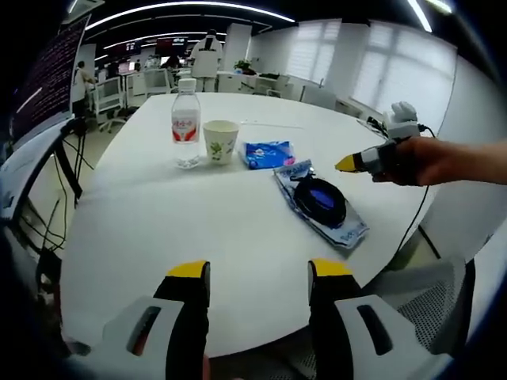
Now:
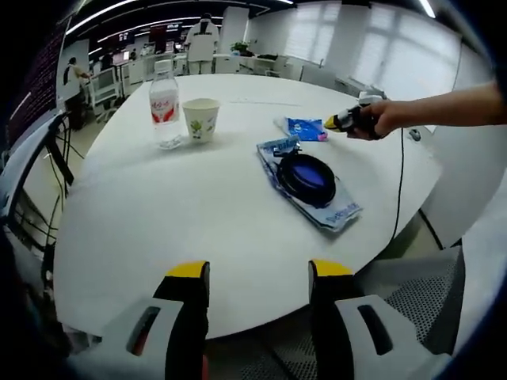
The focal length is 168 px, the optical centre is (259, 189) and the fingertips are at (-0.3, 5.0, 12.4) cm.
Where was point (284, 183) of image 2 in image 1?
[301, 206]
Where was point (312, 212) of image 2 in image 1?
[328, 232]
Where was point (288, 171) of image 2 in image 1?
[305, 194]
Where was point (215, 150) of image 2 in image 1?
[234, 172]
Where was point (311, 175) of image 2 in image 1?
[325, 198]
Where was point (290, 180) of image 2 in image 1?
[307, 203]
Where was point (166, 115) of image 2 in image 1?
[188, 134]
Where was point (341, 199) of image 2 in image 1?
[351, 219]
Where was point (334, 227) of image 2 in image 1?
[348, 245]
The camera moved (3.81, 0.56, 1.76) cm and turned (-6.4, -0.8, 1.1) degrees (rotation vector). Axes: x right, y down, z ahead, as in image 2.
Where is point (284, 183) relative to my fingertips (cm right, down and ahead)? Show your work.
Same point in image 1: (301, 206)
Lens distortion: too large to triangulate
Estimated depth ≈ 26.7 cm
Right of the camera = (x - centre x) * depth / focal length = (284 - 259) * 26.7 / 168 = 4.0 cm
Down from the camera = (y - centre y) * depth / focal length = (183 - 189) * 26.7 / 168 = -1.0 cm
From the fingertips = (right, down, depth) - fingertips = (4.0, -1.0, 26.7) - (-0.3, 5.0, 12.4) = (4.3, -6.0, 14.3) cm
Between the fingers? no
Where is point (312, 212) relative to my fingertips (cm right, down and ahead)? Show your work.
Same point in image 1: (328, 232)
Lens distortion: too large to triangulate
Estimated depth ≈ 23.6 cm
Right of the camera ≈ 7.8 cm
Down from the camera ≈ 3.3 cm
From the fingertips = (right, down, depth) - fingertips = (7.8, 3.3, 23.6) - (-0.3, 5.0, 12.4) = (8.1, -1.7, 11.2) cm
Between the fingers? no
